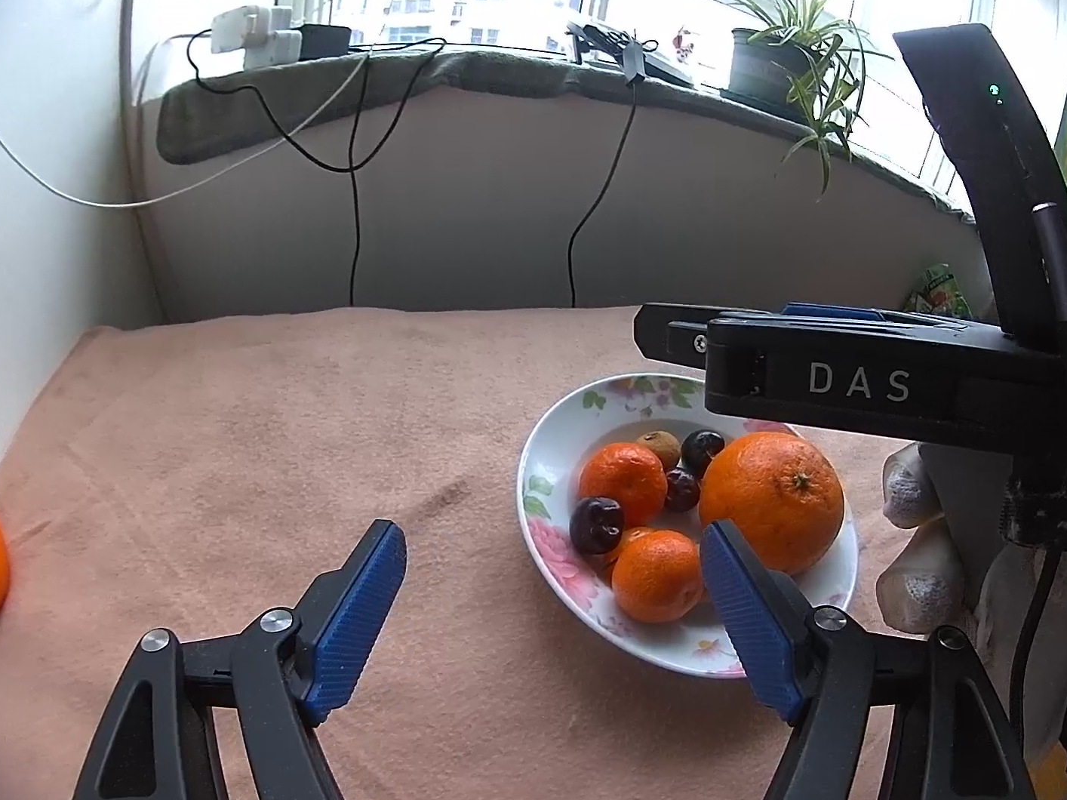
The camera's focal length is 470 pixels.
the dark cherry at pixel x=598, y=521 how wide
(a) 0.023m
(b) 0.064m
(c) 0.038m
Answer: a
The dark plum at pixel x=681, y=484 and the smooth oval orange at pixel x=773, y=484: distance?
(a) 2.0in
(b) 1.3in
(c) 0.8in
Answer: a
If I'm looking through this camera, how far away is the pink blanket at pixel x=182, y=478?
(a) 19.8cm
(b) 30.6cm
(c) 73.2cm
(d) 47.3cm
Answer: a
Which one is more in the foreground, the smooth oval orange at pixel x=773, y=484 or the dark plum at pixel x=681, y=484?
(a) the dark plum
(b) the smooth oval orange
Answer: b
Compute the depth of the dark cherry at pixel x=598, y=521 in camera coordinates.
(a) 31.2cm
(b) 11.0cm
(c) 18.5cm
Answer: c
